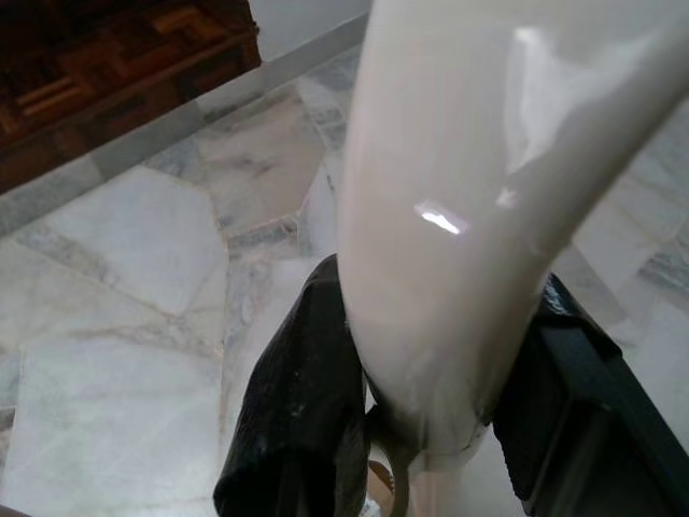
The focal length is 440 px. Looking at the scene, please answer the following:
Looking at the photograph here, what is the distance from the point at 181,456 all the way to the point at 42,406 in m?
0.282

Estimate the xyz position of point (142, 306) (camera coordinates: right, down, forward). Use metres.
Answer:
(-0.405, 0.107, 0.875)

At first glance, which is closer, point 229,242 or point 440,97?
point 440,97

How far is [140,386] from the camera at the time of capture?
796mm

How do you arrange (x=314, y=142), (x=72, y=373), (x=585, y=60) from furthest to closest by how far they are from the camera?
(x=314, y=142) → (x=72, y=373) → (x=585, y=60)

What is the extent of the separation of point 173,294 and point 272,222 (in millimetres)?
255

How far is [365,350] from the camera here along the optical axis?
67 mm

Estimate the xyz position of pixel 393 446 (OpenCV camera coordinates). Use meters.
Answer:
(0.008, 0.034, 0.077)

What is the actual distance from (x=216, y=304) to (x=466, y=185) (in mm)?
852

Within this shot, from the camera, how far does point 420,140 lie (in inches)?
2.88

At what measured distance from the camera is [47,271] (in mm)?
922

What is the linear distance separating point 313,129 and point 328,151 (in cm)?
9.1

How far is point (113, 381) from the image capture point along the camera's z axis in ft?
2.632

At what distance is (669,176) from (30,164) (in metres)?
1.413

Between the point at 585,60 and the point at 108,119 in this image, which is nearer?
the point at 585,60

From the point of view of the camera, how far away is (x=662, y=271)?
0.891 meters

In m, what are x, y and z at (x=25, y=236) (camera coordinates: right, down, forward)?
(-0.713, -0.037, 0.974)

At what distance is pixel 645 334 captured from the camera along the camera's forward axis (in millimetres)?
832

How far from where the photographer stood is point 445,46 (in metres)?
0.068

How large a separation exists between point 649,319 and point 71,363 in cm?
110.8

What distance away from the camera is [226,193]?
1021mm

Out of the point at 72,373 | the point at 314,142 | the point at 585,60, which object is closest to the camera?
the point at 585,60

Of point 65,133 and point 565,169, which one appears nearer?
point 565,169
